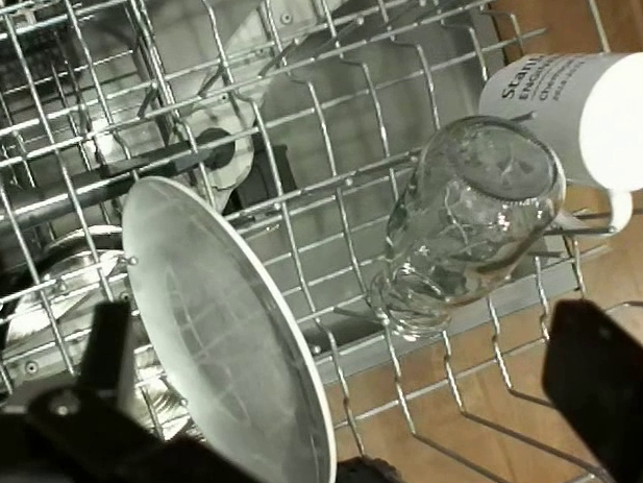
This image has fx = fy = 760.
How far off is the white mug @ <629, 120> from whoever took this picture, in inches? 19.1 in
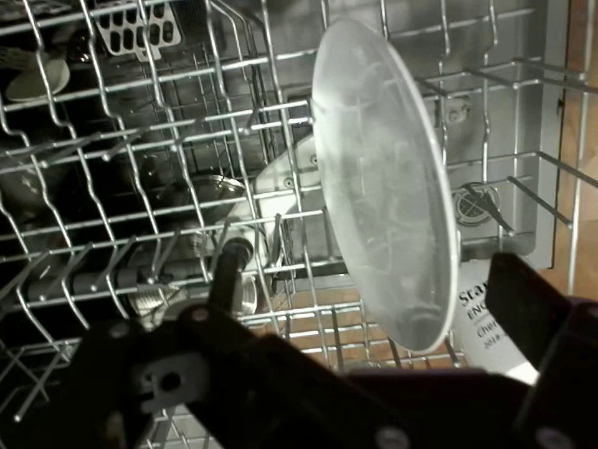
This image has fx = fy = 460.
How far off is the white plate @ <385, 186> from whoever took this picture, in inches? 10.9 in
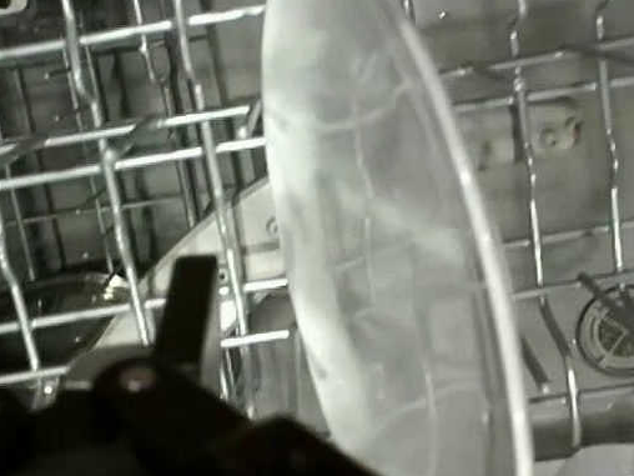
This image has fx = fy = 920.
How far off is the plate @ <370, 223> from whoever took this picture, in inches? 11.2 in
